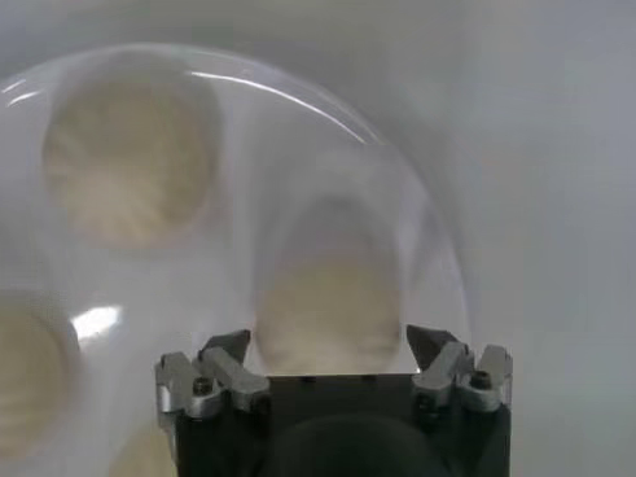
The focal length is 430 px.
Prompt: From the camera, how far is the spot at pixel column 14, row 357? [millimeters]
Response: 213

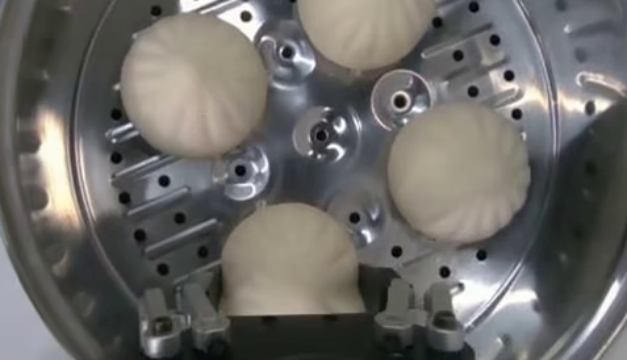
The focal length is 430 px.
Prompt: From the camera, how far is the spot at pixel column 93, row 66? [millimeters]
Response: 233

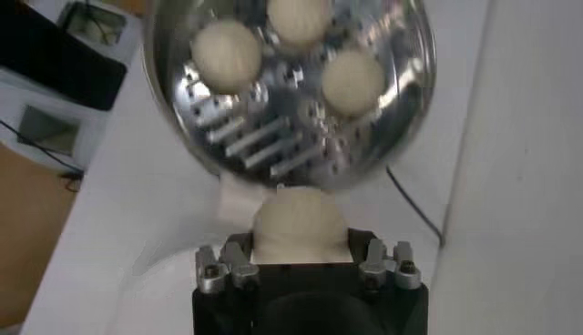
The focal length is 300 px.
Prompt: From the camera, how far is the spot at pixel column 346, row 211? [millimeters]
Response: 509

